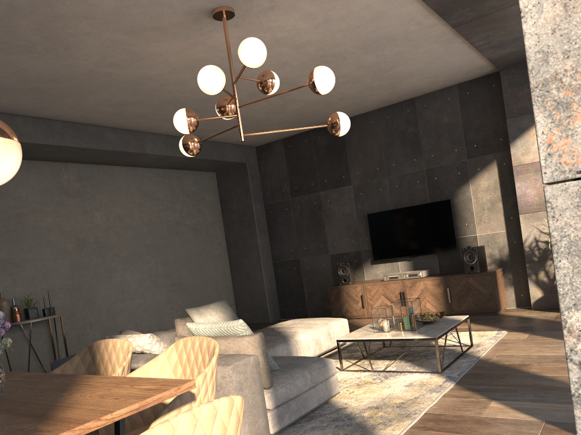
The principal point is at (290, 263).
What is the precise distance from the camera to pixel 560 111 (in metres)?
0.61

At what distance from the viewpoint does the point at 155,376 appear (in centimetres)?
239

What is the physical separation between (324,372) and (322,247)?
15.4 ft

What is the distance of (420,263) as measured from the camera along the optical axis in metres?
7.24

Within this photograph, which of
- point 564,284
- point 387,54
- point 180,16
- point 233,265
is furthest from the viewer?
point 233,265

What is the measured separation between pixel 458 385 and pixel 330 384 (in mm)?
960

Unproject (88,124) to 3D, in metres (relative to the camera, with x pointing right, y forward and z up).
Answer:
(-2.46, 6.10, 1.69)

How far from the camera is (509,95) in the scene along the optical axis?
20.2 feet

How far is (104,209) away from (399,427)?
545cm

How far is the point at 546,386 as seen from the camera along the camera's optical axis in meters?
3.41

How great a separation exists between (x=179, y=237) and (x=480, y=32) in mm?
5186

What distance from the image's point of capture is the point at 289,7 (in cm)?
392

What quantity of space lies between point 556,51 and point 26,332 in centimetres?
648

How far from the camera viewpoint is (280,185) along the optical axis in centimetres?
851

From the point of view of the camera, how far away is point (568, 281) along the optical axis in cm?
62

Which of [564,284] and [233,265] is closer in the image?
[564,284]

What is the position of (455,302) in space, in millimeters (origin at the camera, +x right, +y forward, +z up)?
(2133, 6483, -510)

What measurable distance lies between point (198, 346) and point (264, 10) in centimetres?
286

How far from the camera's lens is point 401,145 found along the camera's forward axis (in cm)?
721

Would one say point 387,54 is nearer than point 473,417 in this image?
No

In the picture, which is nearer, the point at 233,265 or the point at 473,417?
the point at 473,417

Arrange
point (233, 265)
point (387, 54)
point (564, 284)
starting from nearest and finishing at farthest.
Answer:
point (564, 284) < point (387, 54) < point (233, 265)

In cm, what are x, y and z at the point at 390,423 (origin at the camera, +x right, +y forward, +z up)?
(61, 309, -99)
